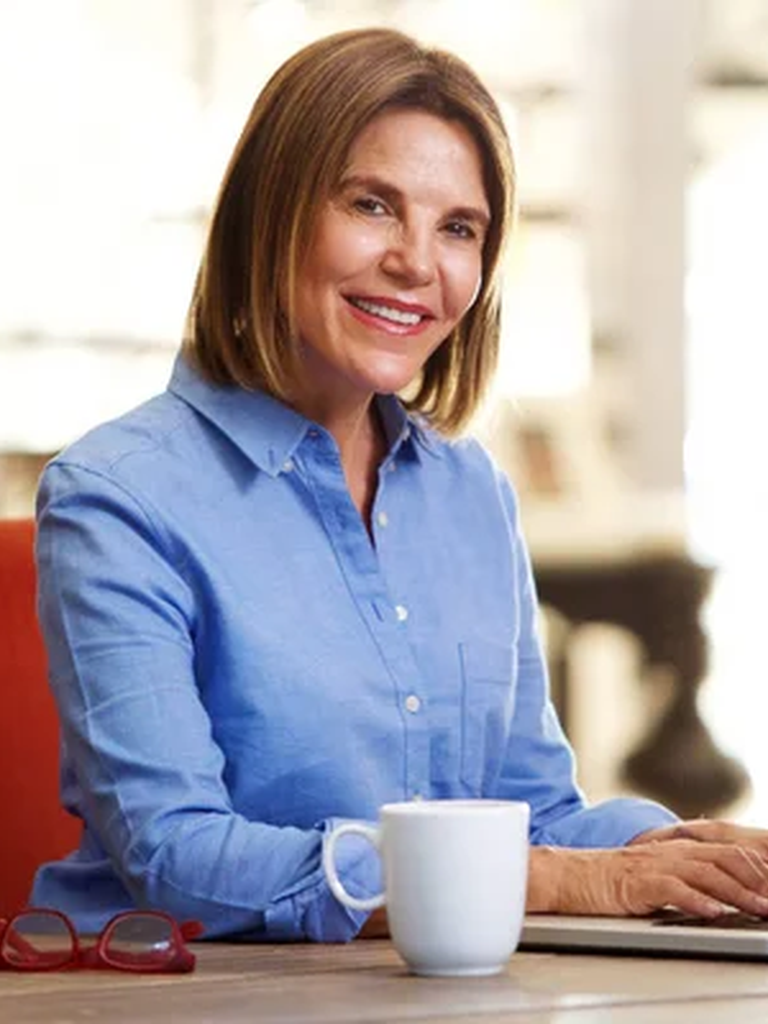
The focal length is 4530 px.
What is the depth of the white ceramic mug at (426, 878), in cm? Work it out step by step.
Edge pixels: (324, 880), (528, 880)
Real size ≈ 12.1 cm
Size in pixels = 528 - 324 = 204 px
Depth = focal length * real size / size in pixels = 4530 * 12.1 / 204 = 268.7 cm
